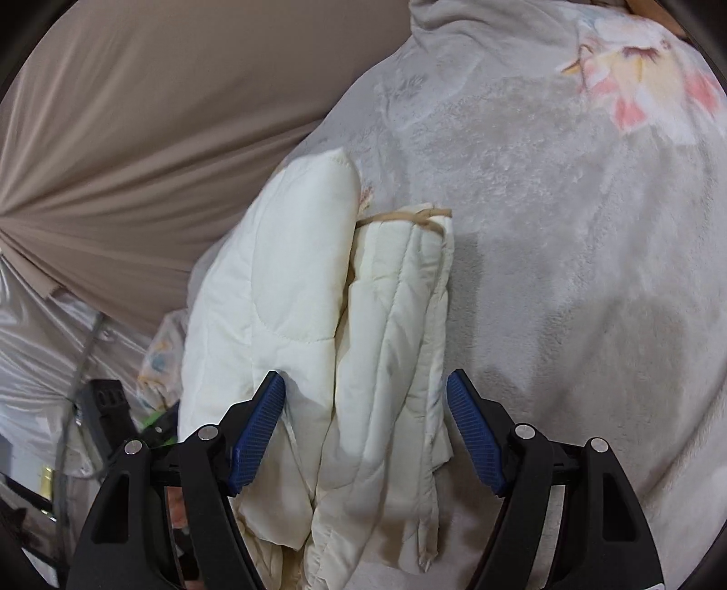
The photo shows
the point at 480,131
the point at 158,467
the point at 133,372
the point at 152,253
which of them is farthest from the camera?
the point at 133,372

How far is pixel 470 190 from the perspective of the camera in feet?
0.661

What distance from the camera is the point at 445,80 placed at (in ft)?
0.862

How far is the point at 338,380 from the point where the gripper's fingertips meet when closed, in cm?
2.0

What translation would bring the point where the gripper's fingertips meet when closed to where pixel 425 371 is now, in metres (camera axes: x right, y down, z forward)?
(0.026, -0.004, -0.002)

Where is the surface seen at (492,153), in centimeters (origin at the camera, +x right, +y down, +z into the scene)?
(10.5, -12.6, 19.6)

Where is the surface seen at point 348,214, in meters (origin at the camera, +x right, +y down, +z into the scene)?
(-0.009, -0.041, 0.127)

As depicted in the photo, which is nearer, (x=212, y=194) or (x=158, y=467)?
(x=158, y=467)

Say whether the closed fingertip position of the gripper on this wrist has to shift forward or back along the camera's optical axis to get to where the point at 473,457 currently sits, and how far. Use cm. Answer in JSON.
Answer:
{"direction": "back", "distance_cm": 5.0}

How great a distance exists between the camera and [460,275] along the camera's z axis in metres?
0.181

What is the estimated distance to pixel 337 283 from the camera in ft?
0.402

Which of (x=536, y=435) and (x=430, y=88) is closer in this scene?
(x=536, y=435)

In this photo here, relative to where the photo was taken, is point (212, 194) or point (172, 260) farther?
point (172, 260)

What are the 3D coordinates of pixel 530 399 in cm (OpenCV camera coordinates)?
(7.9, 4.7, 11.5)

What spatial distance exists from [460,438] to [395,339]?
7.1cm

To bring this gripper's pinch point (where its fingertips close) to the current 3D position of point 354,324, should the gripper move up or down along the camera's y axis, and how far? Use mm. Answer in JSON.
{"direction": "up", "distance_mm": 27}

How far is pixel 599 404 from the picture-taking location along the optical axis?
3.46 inches

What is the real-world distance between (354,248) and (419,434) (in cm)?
9.4

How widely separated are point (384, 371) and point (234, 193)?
0.664 meters

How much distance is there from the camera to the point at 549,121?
160 millimetres

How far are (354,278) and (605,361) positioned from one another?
5.02 inches

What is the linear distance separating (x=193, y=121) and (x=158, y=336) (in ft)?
2.526

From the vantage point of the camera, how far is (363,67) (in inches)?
15.96

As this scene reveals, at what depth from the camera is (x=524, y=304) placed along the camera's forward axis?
139 mm

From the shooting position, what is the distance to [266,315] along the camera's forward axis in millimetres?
134

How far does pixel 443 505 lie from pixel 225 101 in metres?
0.655

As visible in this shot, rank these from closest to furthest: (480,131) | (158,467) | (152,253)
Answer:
1. (158,467)
2. (480,131)
3. (152,253)
